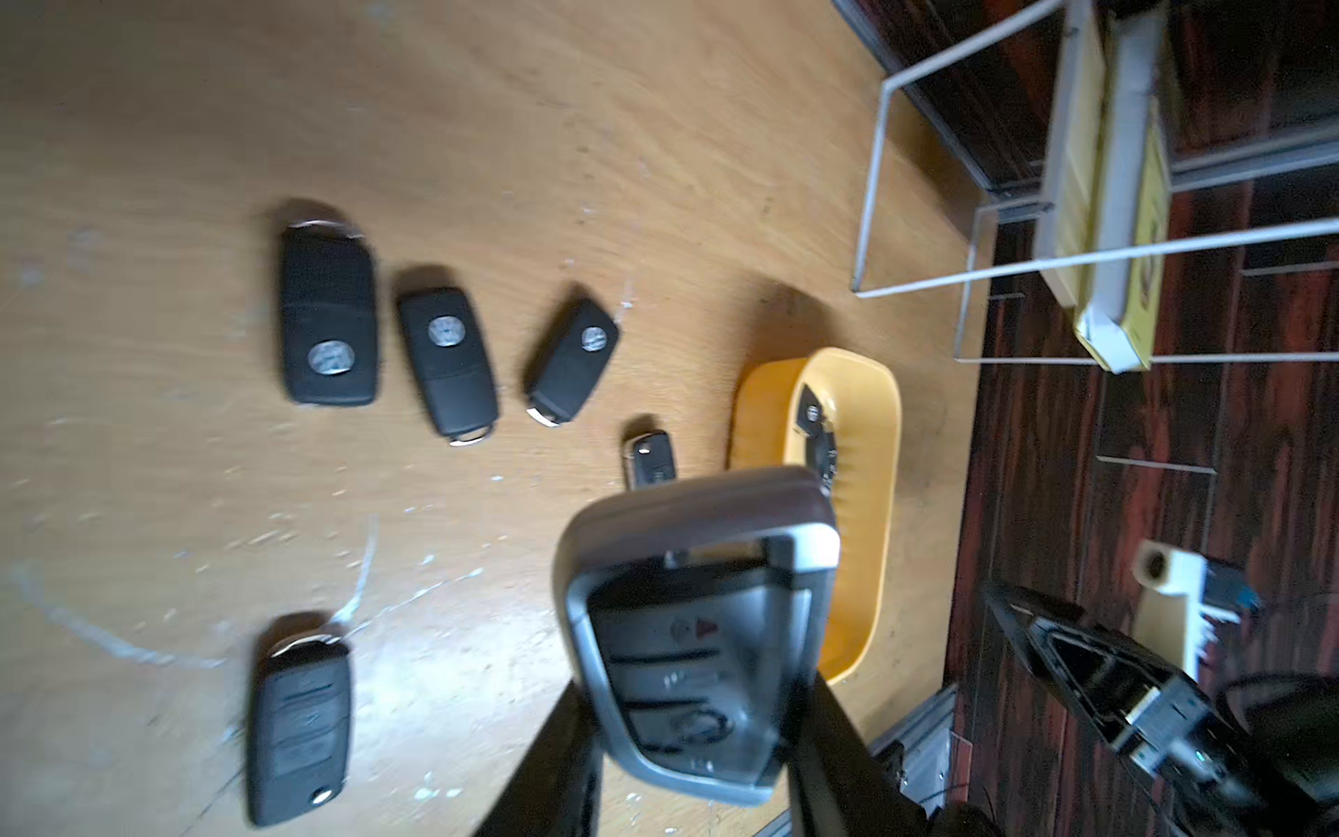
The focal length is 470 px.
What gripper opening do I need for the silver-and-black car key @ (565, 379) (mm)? 32 mm
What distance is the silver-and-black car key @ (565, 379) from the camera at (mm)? 256 mm
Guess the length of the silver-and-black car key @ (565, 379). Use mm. 69 mm
